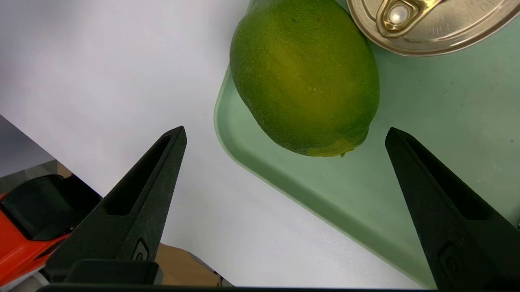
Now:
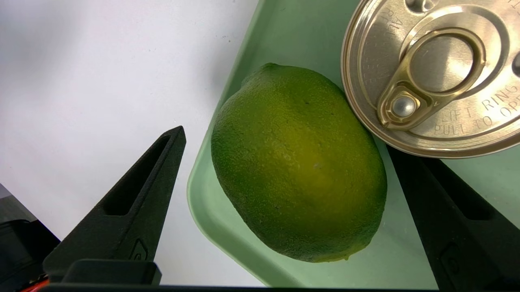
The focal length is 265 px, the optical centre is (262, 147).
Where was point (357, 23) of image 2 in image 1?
out of view
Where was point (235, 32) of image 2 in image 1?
out of view
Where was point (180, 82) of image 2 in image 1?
[203, 19]
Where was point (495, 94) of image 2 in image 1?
out of view
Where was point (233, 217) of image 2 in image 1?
[257, 144]
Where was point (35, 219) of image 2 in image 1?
[70, 174]
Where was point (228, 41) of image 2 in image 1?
out of view
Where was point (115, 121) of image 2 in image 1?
[144, 67]
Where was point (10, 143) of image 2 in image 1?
[45, 104]
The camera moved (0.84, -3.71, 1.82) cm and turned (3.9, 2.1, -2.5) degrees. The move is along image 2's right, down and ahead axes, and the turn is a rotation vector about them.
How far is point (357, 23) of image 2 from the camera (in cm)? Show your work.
In image 1: out of view, so can't triangulate
Depth by eye ≈ 8.8 cm
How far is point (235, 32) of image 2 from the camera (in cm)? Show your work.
In image 1: out of view, so can't triangulate
Depth by eye ≈ 14.6 cm
